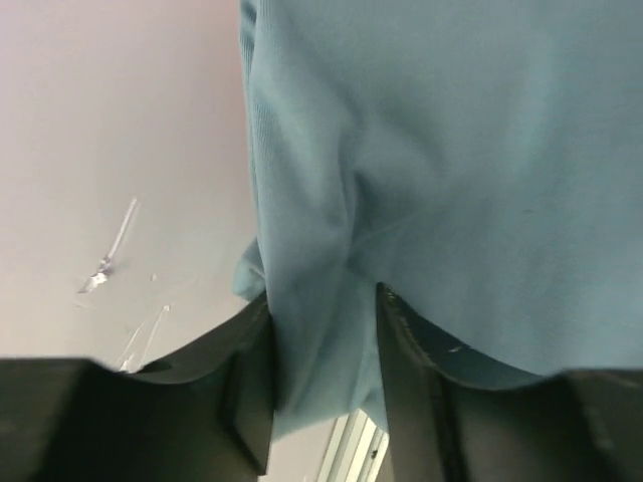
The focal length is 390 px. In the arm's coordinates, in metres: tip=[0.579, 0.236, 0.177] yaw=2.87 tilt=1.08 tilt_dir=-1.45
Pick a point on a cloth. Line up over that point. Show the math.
Cloth: at (447, 146)
Where the gripper would land: (329, 292)
Gap right in the image ≈ 0.038 m
Gap up in the image ≈ 0.056 m
Image right, in the arm's axes = (cos(yaw), sin(yaw)) = (cos(2.87), sin(2.87)) = (-0.963, 0.268)
Image up, in the arm's axes = (-sin(yaw), cos(yaw)) = (-0.268, -0.963)
Move = gap right × image right + gap up × image up = 0.038 × (-0.963, 0.268) + 0.056 × (-0.268, -0.963) = (-0.052, -0.044) m
Target = tip + move = (0.579, 0.236) + (-0.052, -0.044) = (0.527, 0.192) m
Distance to move = √((-0.052)² + (-0.044)²) = 0.068 m
Already lined up (within 0.02 m)? 0.068 ≥ 0.02, so no
